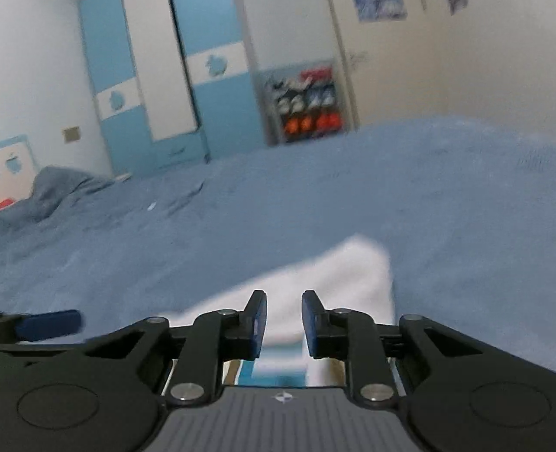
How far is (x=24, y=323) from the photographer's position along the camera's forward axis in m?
0.18

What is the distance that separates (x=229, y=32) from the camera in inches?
71.40

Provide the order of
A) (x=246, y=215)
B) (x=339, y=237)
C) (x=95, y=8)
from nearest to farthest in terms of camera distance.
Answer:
(x=339, y=237)
(x=246, y=215)
(x=95, y=8)

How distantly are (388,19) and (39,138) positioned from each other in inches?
99.76

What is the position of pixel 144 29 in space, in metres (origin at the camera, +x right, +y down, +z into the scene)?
(-0.923, -1.346, 1.821)

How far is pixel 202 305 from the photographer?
304 millimetres

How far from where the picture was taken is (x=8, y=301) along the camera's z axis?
0.43 meters

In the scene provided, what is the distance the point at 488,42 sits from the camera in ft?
4.72

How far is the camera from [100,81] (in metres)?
1.98

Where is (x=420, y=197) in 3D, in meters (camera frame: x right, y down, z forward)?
(0.191, -0.038, 0.410)

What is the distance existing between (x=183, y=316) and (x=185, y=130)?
1982 mm

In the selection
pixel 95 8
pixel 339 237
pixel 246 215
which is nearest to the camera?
pixel 339 237

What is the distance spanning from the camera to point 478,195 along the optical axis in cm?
36.2

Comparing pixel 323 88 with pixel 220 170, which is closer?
pixel 220 170

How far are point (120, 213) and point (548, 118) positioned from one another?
1883 millimetres

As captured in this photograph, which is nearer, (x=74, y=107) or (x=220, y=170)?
(x=220, y=170)

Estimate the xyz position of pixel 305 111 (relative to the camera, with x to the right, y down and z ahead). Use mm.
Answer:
(200, -820, 2249)

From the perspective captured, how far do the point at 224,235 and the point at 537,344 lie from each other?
0.41 metres

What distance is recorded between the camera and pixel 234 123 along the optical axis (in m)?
2.03

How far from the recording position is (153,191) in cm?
96.2

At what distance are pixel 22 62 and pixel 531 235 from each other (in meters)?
2.24

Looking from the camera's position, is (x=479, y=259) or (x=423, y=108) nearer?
(x=479, y=259)

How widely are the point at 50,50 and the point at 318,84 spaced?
1.92m
